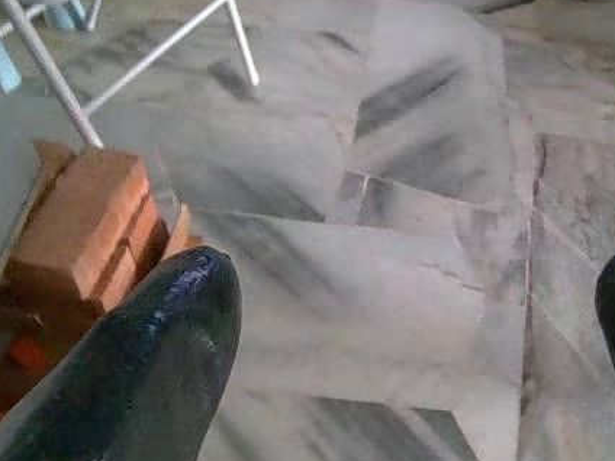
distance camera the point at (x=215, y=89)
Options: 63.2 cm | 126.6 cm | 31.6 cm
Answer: 126.6 cm
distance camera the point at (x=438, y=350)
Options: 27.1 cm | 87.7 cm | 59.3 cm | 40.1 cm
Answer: 87.7 cm
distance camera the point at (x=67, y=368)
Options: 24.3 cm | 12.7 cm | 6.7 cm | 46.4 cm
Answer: 6.7 cm
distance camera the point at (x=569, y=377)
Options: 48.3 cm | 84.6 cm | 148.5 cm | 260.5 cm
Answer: 84.6 cm
